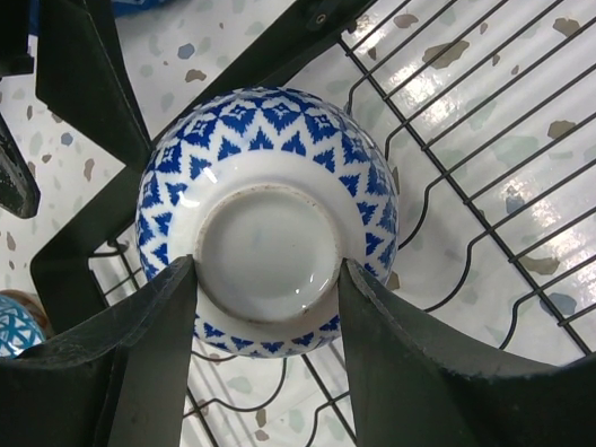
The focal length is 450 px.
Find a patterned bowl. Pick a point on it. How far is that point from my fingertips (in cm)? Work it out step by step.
Where the fingertips would meet: at (267, 269), depth ≈ 14.9 cm
Patterned bowl: at (266, 185), depth ≈ 13.9 cm
Ahead = object depth - fingertip depth = 13.9 - 14.9 = -1.0 cm
Right of the fingertips ≈ 0.0 cm
Down from the fingertips ≈ -2.7 cm
Total distance = sqrt(ahead^2 + right^2 + down^2) = sqrt((-1.0)^2 + 0.0^2 + (-2.7)^2) = 2.9 cm
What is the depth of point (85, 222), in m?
0.296
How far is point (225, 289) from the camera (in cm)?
14.4
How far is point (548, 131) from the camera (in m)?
0.228
